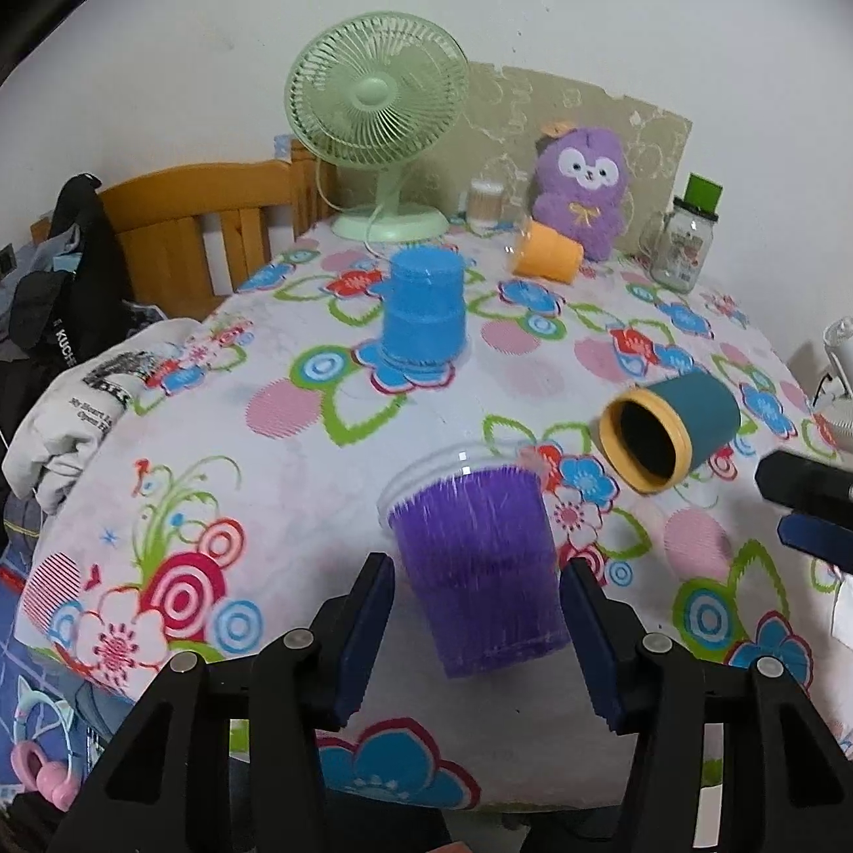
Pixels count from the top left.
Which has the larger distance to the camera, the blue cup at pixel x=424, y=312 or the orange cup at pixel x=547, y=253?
The orange cup
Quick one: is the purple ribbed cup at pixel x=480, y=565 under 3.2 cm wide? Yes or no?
No
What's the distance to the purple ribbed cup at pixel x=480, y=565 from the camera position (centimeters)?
13.2 cm
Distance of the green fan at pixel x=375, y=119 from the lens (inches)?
12.8 in
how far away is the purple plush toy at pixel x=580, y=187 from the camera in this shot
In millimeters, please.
465 mm
